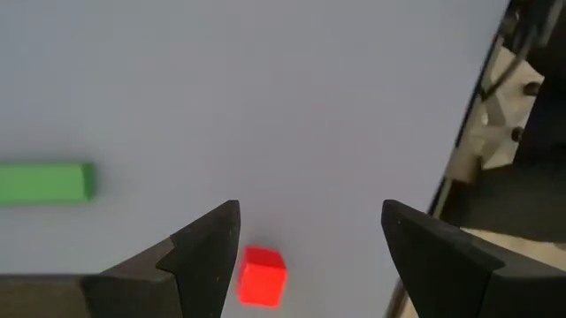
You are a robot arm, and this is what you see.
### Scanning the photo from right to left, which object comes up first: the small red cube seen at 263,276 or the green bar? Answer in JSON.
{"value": "the small red cube"}

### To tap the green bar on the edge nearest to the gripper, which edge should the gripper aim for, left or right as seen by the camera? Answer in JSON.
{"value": "right"}

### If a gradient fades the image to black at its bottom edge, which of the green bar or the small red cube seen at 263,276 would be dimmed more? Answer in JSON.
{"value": "the small red cube"}

